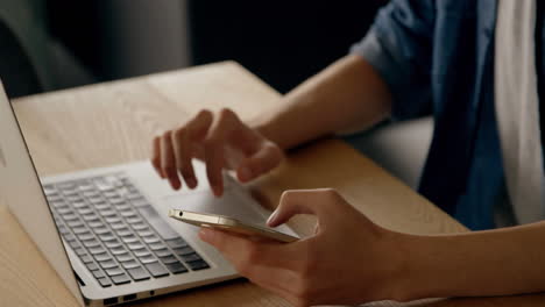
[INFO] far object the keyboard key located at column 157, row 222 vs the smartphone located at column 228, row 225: the keyboard key
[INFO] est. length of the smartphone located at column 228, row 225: 0.4 ft
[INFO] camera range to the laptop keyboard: 5.1 ft
